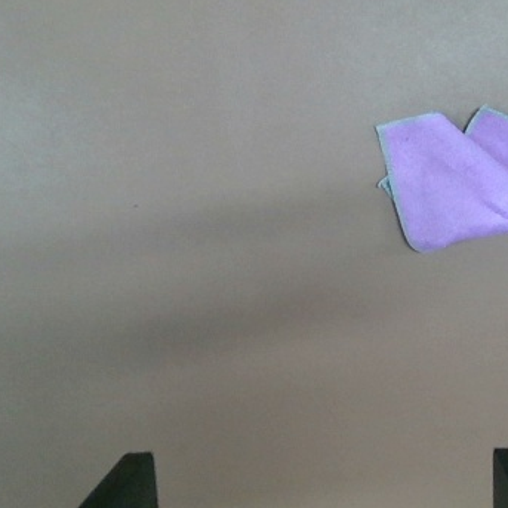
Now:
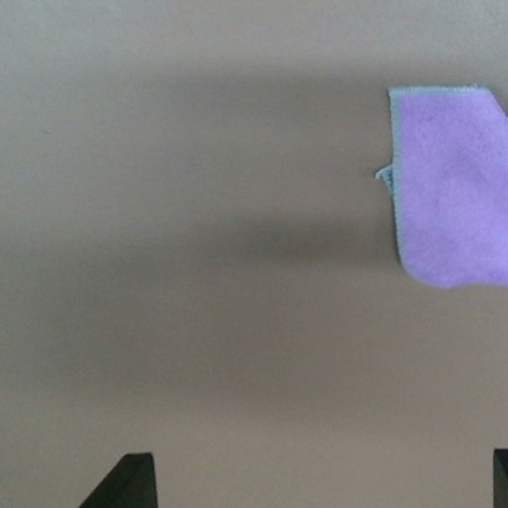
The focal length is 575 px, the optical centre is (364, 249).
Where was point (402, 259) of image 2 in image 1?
[407, 239]
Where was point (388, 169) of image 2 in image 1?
[386, 179]
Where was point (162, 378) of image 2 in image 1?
[244, 378]
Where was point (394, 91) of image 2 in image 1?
[379, 126]
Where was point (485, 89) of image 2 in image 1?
[438, 113]
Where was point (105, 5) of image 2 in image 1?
[174, 108]
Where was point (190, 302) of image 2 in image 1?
[259, 310]
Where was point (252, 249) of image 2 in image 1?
[300, 258]
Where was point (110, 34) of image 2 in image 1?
[179, 127]
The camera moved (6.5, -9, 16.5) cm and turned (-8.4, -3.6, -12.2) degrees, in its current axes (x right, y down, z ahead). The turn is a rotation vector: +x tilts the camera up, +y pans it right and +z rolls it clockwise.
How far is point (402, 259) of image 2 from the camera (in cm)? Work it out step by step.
Same point in image 1: (407, 239)
Lens distortion: small
With the camera's turn undone = (407, 239) rotated by (8.4, 3.6, 12.2) degrees = (454, 168)
Parallax in y = 168 - 259 = -91 px
Pixels from centre = 168 - 249 = -81 px
Depth = (focal length * move down - pixels from centre * move ahead) / parallax = (575 * (-9) - (-81) * 16.5) / (-91) = (-5175 - (-1336.5)) / (-91) = -3838.5 / (-91) = 42.2 cm
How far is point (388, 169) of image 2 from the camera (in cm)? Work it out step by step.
Same point in image 1: (386, 179)
Lens distortion: small
With the camera's turn undone = (386, 179) rotated by (8.4, 3.6, 12.2) degrees = (447, 102)
Parallax in y = 102 - 169 = -67 px
Pixels from centre = 102 - 249 = -147 px
Depth = (focal length * move down - pixels from centre * move ahead) / parallax = (575 * (-9) - (-147) * 16.5) / (-67) = (-5175 - (-2425.5)) / (-67) = -2749.5 / (-67) = 41.0 cm
